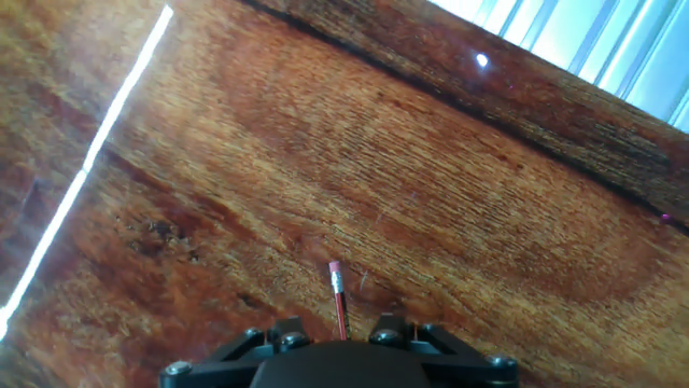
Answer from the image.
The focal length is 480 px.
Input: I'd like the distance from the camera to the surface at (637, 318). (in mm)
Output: 369
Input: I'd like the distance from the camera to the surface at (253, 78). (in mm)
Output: 377
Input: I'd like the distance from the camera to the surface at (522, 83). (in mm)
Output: 366
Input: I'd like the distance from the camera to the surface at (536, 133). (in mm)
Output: 367
